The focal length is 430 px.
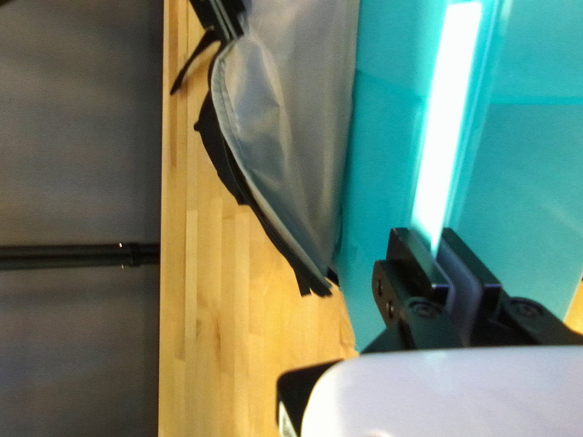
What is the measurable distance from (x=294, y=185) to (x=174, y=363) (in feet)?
1.57

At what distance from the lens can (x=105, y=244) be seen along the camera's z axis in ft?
2.55

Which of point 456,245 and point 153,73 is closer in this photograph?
point 456,245

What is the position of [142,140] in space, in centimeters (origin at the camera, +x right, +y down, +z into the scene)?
(-29.9, -15.7, 83.7)

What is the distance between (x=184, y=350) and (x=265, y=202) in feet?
1.45

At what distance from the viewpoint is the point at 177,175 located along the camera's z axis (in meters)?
0.67

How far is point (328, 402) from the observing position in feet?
0.24

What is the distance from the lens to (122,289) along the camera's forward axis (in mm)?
790

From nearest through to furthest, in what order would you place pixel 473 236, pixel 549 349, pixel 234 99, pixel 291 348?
pixel 549 349 → pixel 473 236 → pixel 234 99 → pixel 291 348

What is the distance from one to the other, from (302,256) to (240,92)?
0.389 feet

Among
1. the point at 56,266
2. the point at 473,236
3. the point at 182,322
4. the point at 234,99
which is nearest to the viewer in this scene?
the point at 473,236

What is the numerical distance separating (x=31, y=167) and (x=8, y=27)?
231 millimetres

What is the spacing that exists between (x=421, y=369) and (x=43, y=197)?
77.3 centimetres

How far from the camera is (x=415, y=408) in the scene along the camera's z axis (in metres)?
0.07

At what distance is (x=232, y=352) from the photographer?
567 millimetres

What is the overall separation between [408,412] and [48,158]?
0.79 m

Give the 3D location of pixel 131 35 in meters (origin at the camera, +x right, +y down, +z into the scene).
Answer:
(-0.317, -0.362, 0.826)

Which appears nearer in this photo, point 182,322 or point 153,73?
point 182,322

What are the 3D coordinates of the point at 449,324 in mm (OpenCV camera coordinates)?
(40, 27, 112)

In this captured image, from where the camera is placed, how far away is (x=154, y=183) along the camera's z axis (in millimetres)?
852

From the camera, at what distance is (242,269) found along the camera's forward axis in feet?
1.84

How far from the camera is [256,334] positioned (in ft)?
1.77

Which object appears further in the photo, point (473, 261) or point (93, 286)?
point (93, 286)
